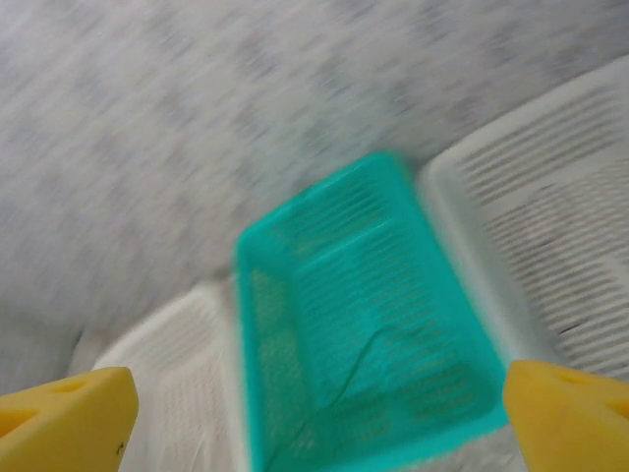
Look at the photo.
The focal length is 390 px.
Along the camera's viewing axis, the point at (129, 278) is 72.1 cm out.
The camera depth at the point at (103, 378) is 8.4 cm.
Comparing the teal basket at pixel (364, 316) with the point at (200, 343), the nearer to the camera is the teal basket at pixel (364, 316).
A string stretched from the point at (129, 278) to the teal basket at pixel (364, 316) would measure 46.6 cm.
The actual distance between the point at (200, 343) and the point at (29, 338) is close to 50.4 cm.
The distance from the camera to the point at (329, 357) comes out to 50.7 cm.
The camera sees the point at (29, 338) at a depth of 83.6 cm.
Measured from the camera, the point at (523, 28) is 39.5 cm away.
